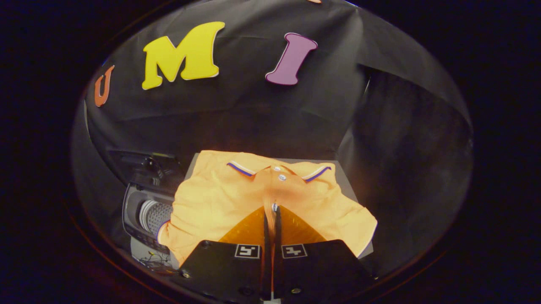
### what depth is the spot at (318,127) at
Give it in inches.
about 23.5 inches

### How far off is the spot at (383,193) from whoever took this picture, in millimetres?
about 410 millimetres

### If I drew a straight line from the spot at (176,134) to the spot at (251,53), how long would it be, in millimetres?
about 528 millimetres

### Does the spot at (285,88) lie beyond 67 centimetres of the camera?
nope

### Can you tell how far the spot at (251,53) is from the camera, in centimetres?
about 33.4 centimetres

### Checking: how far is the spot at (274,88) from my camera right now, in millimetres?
about 458 millimetres

